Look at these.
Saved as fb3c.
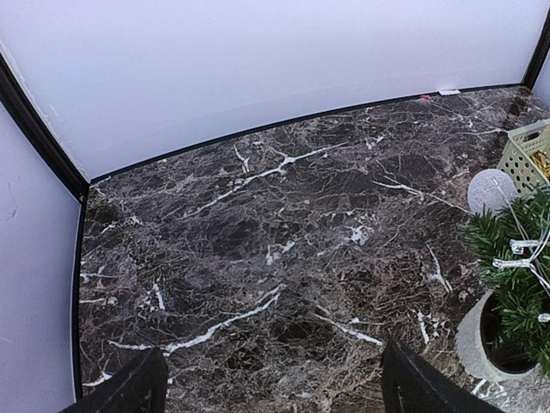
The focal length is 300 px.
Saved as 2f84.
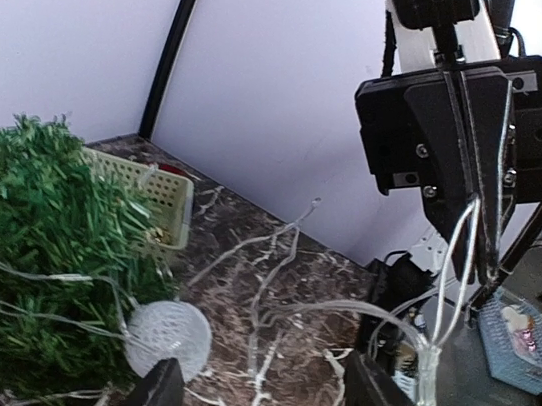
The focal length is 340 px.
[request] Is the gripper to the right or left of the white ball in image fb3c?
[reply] left
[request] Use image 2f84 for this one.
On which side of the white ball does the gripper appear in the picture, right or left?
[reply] right
